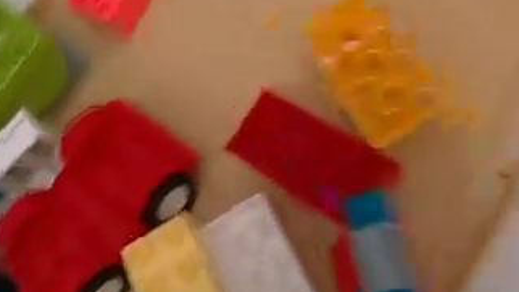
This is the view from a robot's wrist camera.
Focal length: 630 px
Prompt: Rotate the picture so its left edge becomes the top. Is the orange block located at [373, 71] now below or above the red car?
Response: Below.

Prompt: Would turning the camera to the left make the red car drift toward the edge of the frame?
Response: No.

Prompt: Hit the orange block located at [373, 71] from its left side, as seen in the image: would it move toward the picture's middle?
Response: No.

